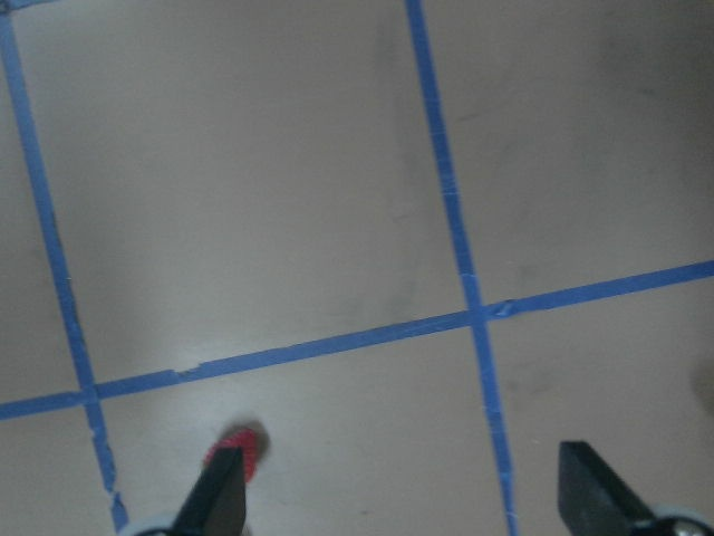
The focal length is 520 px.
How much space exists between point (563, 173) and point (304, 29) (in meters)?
0.179

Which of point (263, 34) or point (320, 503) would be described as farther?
point (320, 503)

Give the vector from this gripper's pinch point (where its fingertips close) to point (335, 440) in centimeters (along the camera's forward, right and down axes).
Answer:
(16.5, -2.7, 5.0)

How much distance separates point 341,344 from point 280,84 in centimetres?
16.2

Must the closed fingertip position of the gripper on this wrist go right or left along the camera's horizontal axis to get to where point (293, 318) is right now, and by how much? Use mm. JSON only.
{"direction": "left", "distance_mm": 52}

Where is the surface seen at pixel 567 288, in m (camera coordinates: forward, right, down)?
(0.322, 0.130, 0.012)

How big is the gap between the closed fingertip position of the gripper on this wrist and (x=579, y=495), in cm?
5.3

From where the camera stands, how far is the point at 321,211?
31.6 centimetres

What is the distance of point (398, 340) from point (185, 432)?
145mm

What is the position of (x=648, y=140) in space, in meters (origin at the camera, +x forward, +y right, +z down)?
(0.316, 0.178, -0.079)

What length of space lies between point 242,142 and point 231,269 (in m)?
0.077

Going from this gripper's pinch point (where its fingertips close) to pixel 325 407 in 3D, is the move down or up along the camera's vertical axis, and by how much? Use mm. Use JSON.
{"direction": "down", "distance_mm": 28}

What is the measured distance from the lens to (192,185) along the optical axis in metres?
0.313

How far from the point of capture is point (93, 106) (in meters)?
0.309

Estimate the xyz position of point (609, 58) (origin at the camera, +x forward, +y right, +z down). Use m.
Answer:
(0.313, 0.152, -0.128)

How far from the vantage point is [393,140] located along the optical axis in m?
0.314

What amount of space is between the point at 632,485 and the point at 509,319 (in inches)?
5.30

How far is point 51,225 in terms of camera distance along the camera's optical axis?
314mm

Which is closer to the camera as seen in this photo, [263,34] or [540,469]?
[263,34]

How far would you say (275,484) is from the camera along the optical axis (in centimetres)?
32.7

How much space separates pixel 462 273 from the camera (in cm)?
32.0

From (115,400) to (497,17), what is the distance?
33.0cm

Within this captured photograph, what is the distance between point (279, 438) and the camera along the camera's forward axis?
12.80 inches

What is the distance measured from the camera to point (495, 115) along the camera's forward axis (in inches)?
12.35
